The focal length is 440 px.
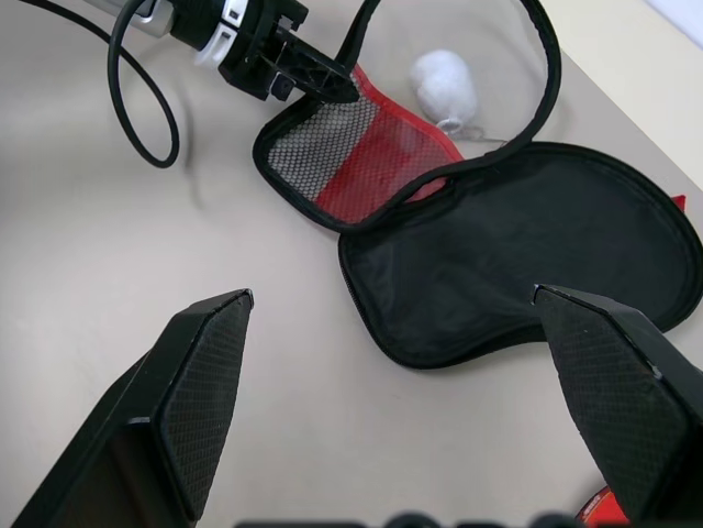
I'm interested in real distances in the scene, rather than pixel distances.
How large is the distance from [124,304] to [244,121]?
16.2 centimetres

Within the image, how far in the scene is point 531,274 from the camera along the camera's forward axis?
30.1cm

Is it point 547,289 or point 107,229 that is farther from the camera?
point 107,229

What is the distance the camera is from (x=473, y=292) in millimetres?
288

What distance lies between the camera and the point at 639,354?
0.223 ft

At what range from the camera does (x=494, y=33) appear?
1.416 ft

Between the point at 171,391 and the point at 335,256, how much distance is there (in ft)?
0.765

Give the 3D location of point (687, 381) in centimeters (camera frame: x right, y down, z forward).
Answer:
(5.0, 1.7, 6.3)

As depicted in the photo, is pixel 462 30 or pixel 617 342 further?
pixel 462 30

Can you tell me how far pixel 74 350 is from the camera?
24.3cm

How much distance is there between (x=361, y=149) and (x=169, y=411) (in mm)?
287

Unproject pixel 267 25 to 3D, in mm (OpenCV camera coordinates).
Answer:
(-47, -143, 259)

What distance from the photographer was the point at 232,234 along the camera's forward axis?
0.290m

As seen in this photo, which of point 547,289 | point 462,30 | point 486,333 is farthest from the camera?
point 462,30

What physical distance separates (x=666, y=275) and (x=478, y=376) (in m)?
0.170

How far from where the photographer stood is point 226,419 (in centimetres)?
8.6

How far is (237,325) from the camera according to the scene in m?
0.094

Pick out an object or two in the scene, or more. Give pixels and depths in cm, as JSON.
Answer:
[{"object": "small white ball", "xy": [444, 83], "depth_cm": 33.8}]
